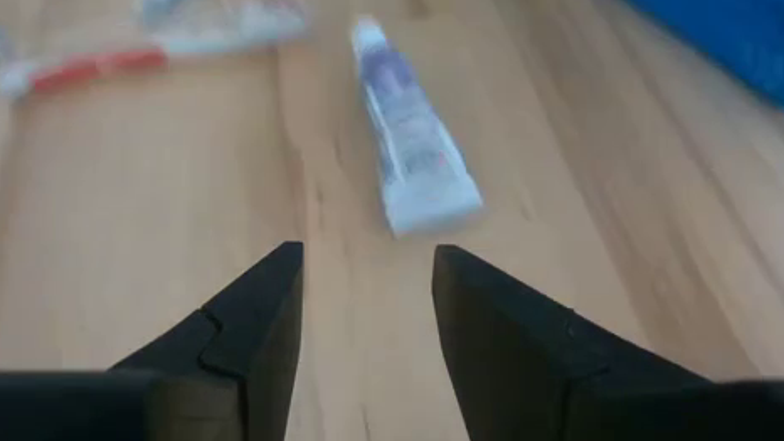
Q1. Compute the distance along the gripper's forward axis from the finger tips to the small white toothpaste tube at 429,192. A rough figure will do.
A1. 10 cm

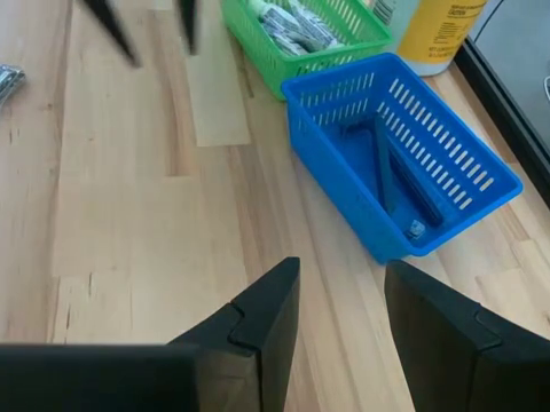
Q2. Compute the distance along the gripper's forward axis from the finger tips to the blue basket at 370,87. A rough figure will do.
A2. 23 cm

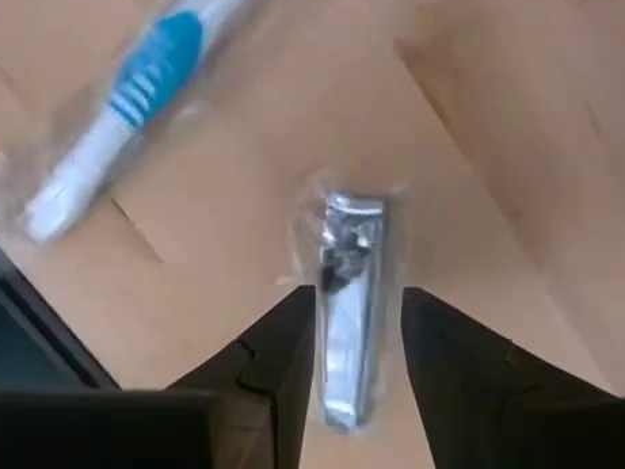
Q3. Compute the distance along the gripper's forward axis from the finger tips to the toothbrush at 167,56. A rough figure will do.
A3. 1 cm

